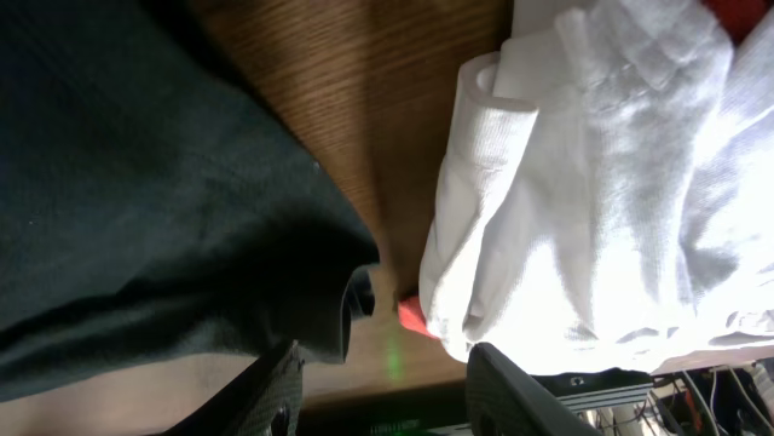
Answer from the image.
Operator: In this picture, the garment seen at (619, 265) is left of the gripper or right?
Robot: right
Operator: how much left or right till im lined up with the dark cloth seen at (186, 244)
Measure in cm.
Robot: 7 cm to the left
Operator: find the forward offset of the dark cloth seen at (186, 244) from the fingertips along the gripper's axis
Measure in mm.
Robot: 57 mm
